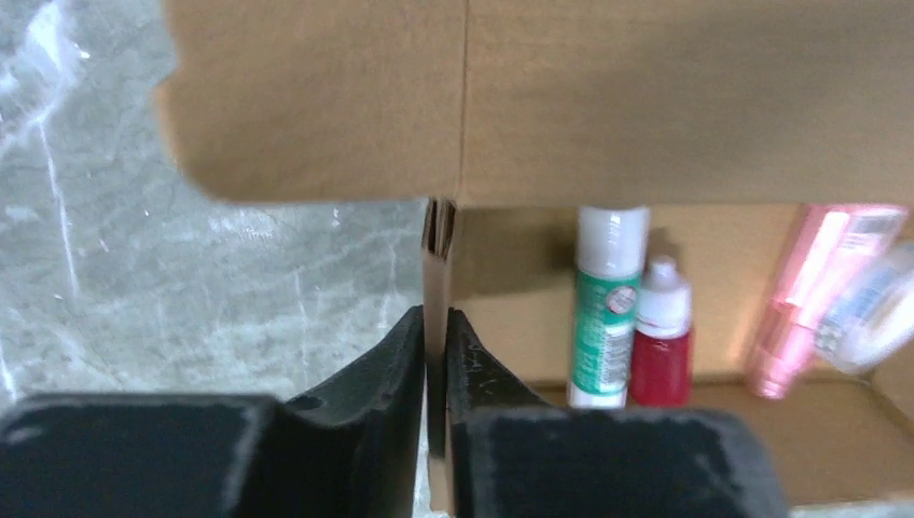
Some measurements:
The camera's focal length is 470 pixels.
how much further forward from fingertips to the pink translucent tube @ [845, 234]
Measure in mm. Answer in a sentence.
Ignoring sideways offset, the pink translucent tube @ [845, 234] is ahead of the fingertips along the gripper's axis by 15 mm.
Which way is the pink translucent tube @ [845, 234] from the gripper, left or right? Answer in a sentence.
Relative to the gripper, the pink translucent tube @ [845, 234] is on the right.
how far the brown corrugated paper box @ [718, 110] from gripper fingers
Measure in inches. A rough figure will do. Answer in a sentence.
Measured at the fingertips, my distance to the brown corrugated paper box @ [718, 110] is 4 in.
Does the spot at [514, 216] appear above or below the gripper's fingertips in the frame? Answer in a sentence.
The spot at [514, 216] appears above the gripper's fingertips in the frame.
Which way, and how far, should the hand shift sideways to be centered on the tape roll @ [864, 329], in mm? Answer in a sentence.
The off-center distance of the tape roll @ [864, 329] from the gripper centerline is 140 mm right.
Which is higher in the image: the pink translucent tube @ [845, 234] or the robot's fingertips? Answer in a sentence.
In the image, the pink translucent tube @ [845, 234] appears higher than the robot's fingertips.
